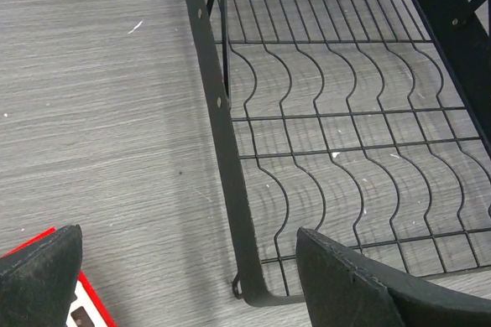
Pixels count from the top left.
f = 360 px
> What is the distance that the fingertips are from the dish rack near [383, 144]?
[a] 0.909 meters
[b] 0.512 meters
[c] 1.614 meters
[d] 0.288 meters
d
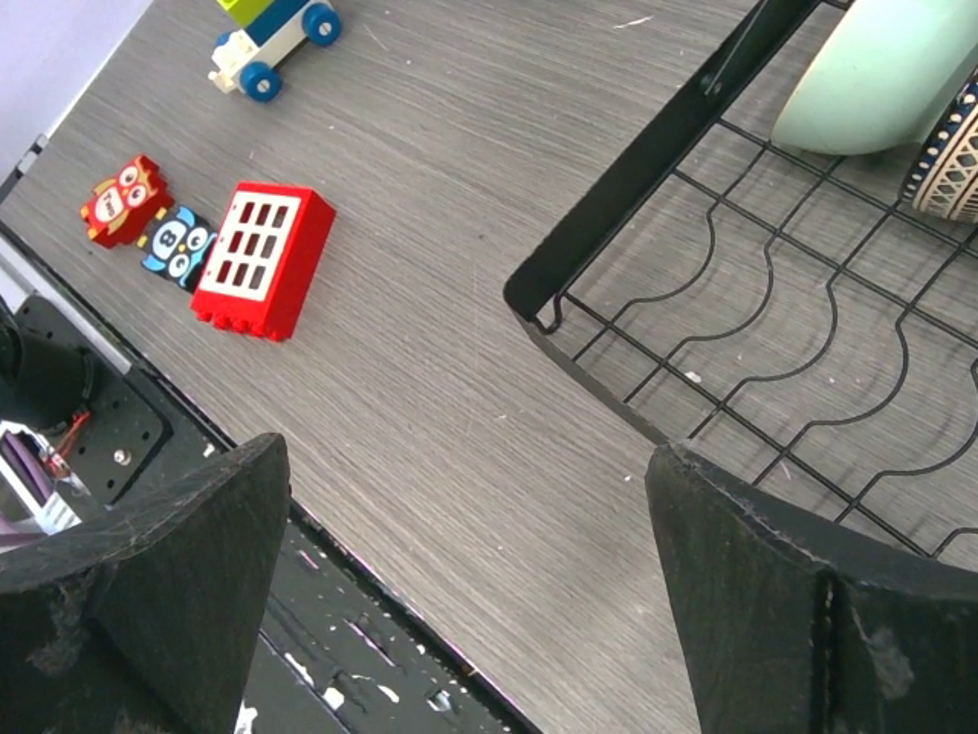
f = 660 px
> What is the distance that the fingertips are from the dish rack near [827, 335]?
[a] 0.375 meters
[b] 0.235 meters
b
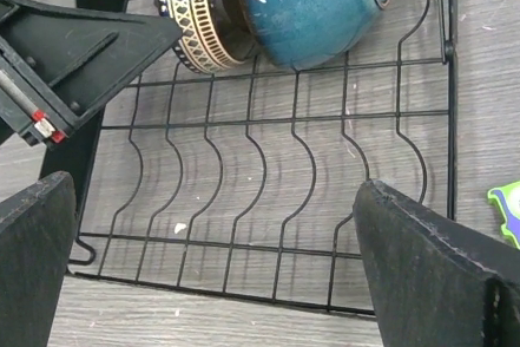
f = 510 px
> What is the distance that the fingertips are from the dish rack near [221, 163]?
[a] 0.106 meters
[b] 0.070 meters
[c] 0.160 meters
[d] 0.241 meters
d
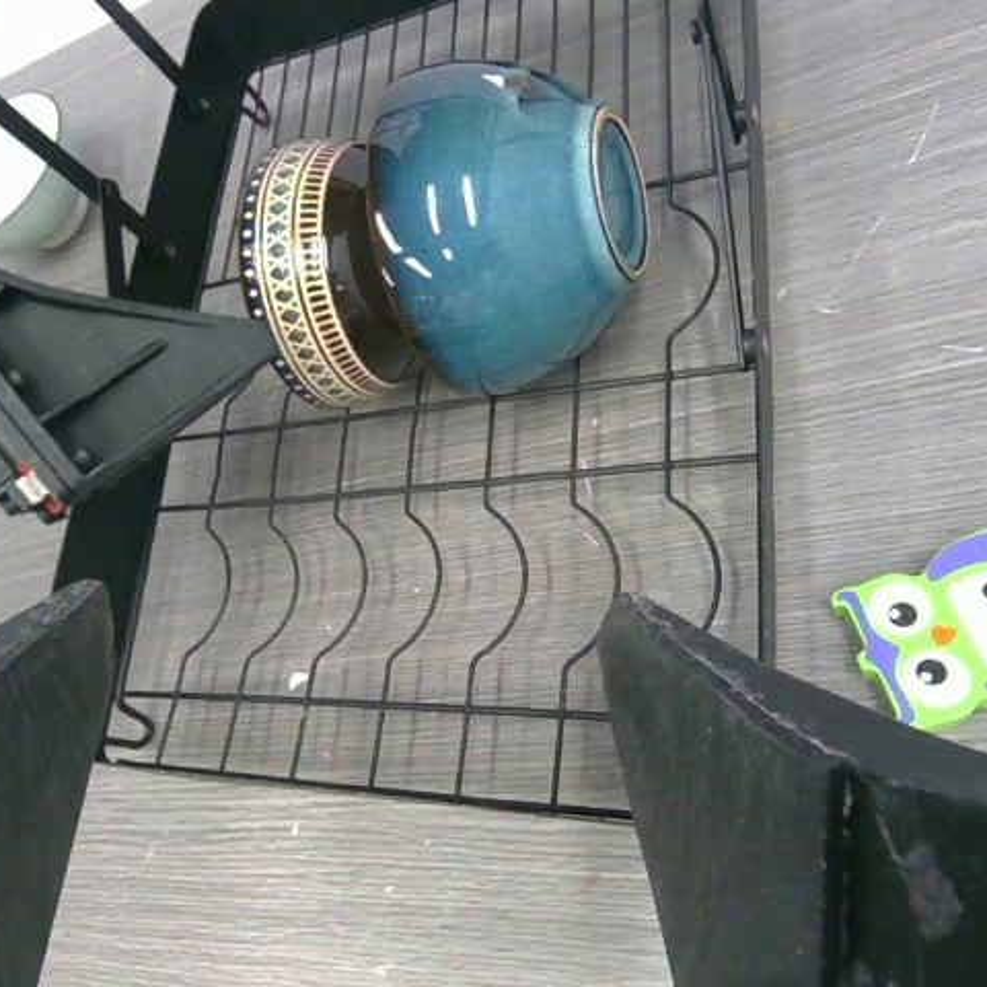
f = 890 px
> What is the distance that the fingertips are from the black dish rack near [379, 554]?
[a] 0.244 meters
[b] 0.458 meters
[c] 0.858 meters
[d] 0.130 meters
a
